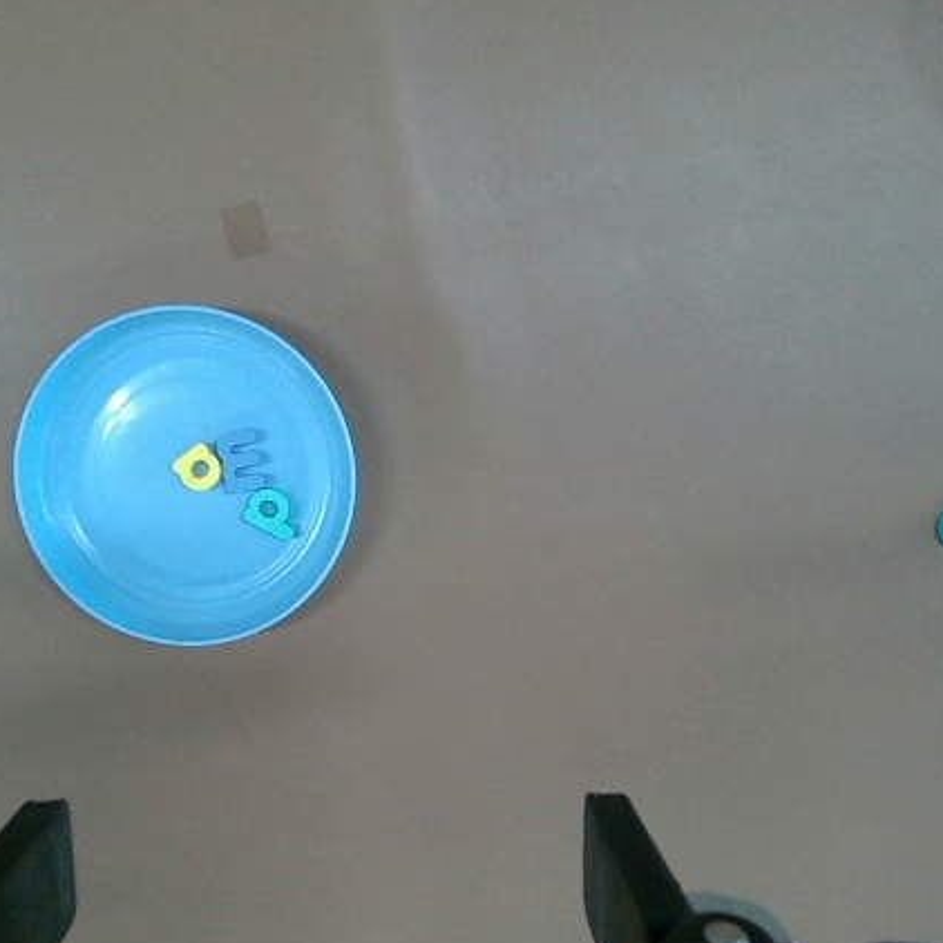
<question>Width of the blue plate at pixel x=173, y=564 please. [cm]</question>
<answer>19.8 cm</answer>
